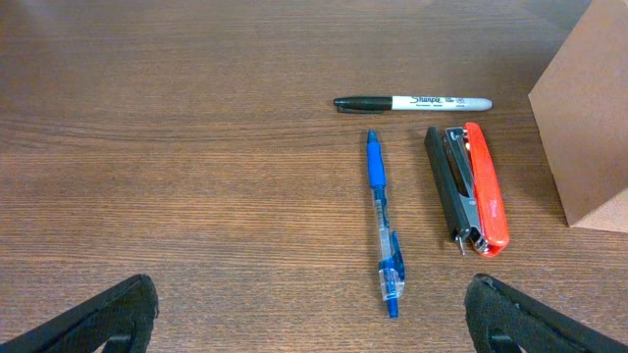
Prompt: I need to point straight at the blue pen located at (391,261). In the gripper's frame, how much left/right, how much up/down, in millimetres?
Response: You'd move 49 millimetres to the right and 64 millimetres down.

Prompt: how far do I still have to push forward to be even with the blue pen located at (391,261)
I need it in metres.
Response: That'd be 0.086 metres.

